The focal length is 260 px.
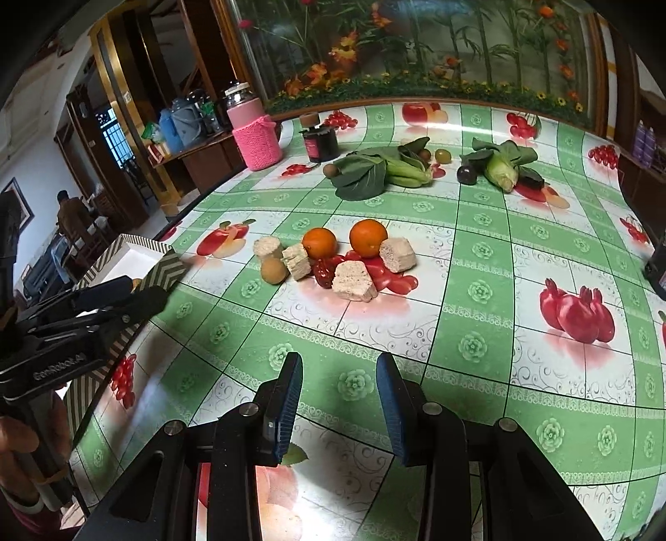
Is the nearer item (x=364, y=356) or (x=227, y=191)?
(x=364, y=356)

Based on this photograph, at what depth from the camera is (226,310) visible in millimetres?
223

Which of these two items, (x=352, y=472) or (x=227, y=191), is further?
(x=227, y=191)

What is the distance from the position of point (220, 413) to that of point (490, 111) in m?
0.575

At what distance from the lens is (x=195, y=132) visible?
115.5cm

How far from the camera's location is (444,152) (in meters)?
0.314

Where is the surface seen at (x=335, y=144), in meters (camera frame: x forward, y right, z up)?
(0.394, 0.000, 0.266)

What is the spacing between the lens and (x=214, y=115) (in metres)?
1.148

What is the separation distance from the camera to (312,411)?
14.8 centimetres

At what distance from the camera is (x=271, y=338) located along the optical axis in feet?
0.629

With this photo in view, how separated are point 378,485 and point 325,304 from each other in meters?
0.137

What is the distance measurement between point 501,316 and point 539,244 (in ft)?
0.361

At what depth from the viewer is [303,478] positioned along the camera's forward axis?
12.0 cm

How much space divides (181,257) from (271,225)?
141 mm

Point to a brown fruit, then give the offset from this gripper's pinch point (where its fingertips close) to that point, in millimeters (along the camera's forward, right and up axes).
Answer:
(274,269), offset (87, -54, 59)

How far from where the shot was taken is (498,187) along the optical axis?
10.46 inches

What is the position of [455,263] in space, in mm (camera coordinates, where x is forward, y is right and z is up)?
(199, 101, 27)

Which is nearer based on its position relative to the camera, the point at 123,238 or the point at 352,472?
the point at 352,472
